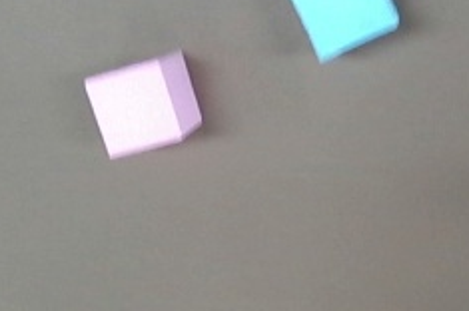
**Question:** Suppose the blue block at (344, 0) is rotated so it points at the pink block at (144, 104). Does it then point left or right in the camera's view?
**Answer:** left

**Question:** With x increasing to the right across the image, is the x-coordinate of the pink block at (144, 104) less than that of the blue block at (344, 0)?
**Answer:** yes

